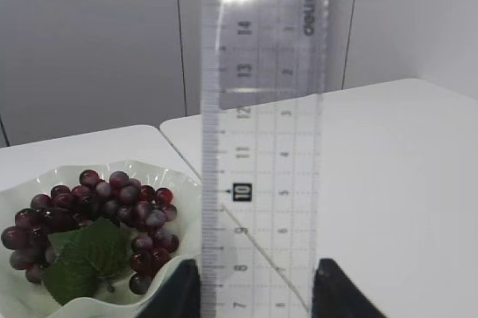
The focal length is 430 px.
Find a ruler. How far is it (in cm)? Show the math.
Pixel: (263, 34)
Opposite edges: (202, 197), (317, 199)
Size in pixels = sqrt((317 - 202)^2 + (199 - 197)^2) = 115 px
Actual size ≈ 2.9 cm
Distance from the camera = focal length * actual size / size in pixels = 430 * 2.9 / 115 = 10.8 cm
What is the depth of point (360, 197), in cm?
53.6
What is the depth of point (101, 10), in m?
0.929
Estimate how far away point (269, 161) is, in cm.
10.7
